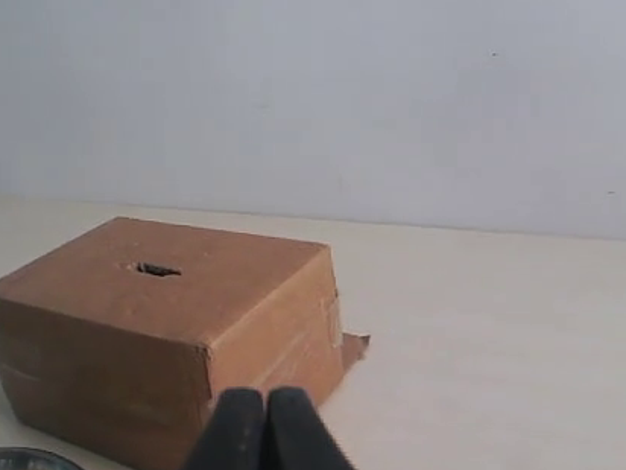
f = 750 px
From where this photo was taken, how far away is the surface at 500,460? The depth is 43.6 centimeters.
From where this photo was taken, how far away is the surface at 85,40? The depth is 82.2 centimeters.
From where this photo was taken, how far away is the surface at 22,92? The depth is 90.3 centimeters.
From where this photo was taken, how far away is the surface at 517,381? The depth is 50.2 centimeters.
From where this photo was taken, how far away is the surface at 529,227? The depth is 69.3 centimeters.
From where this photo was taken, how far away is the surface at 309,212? The depth is 79.5 centimeters.
